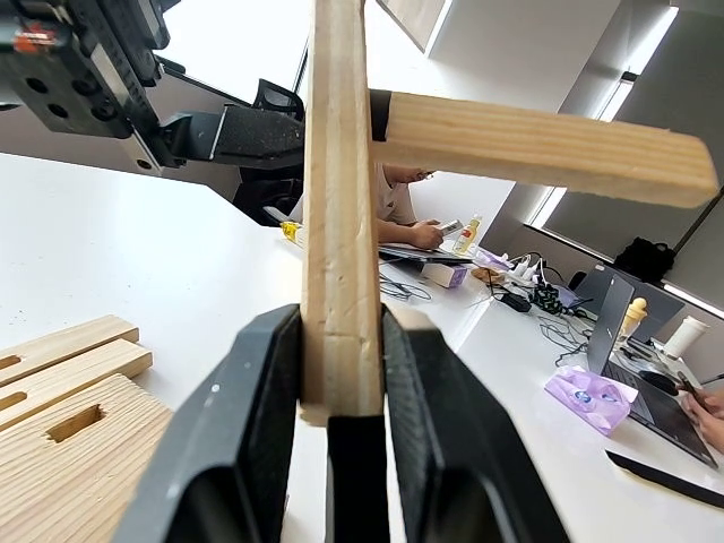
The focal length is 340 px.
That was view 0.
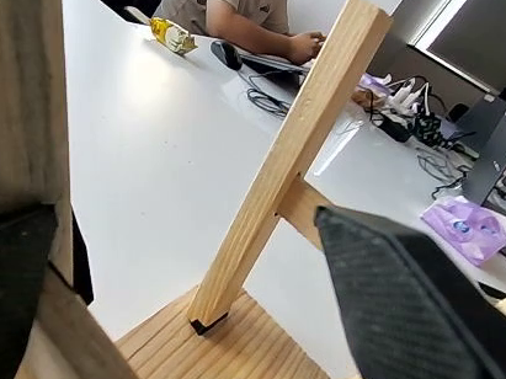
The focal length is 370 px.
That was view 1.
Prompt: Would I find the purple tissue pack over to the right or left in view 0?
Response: right

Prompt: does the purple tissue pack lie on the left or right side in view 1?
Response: right

